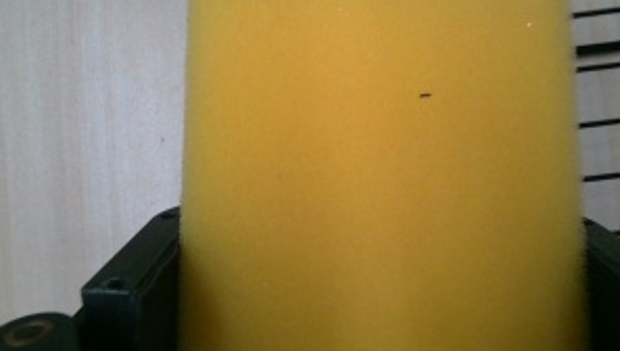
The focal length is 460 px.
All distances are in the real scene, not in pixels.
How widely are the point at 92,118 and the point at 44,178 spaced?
0.031 metres

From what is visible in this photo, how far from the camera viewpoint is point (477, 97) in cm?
7.4

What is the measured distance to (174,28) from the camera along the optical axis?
0.190m

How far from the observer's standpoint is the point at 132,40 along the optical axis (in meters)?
0.191

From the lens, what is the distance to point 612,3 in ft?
0.591

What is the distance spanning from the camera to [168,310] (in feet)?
0.237

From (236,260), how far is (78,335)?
2.5 centimetres

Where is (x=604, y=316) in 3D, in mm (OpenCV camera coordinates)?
(47, 22, 70)

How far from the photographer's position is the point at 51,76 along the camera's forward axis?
7.50 inches

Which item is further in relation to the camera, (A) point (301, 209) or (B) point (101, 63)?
(B) point (101, 63)

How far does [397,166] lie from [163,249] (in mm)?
41

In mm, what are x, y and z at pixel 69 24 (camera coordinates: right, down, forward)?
(-100, -63, 193)

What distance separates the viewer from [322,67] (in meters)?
0.075

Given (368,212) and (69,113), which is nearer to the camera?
(368,212)

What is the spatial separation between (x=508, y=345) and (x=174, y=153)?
0.145 metres

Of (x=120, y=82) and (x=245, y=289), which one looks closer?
(x=245, y=289)

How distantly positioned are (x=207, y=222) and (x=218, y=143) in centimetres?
1.3

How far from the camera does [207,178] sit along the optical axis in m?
0.076

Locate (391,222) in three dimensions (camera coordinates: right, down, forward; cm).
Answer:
(1.3, 0.8, 7.3)

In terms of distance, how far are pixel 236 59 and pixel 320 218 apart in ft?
0.097

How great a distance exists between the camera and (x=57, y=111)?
188mm
